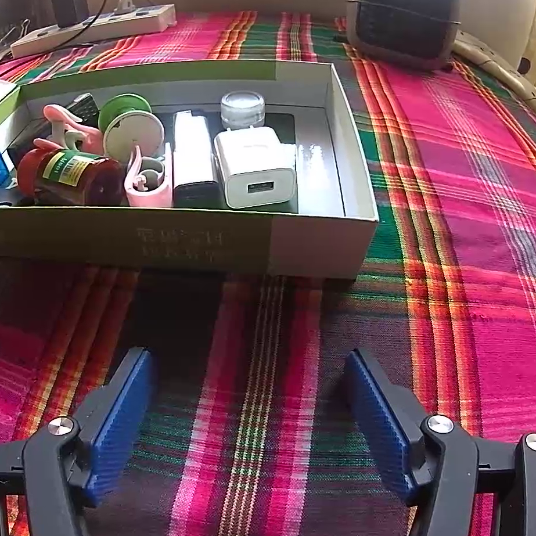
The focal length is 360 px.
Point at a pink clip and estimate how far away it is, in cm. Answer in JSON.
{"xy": [159, 197], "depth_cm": 15.5}
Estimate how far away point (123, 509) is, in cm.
9.2
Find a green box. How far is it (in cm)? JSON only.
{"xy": [311, 244], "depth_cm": 13.0}
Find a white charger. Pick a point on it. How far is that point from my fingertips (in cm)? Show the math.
Where the fingertips would meet: at (249, 362), depth ≈ 12.9 cm
White charger: at (256, 166), depth ≈ 15.8 cm
Ahead = object depth - fingertip depth = 15.8 - 12.9 = 2.9 cm
Right of the fingertips ≈ 0.3 cm
Down from the fingertips ≈ -8.0 cm
Total distance = sqrt(ahead^2 + right^2 + down^2) = sqrt(2.9^2 + 0.3^2 + (-8.0)^2) = 8.5 cm
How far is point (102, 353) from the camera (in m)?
0.127
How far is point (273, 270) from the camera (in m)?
0.144
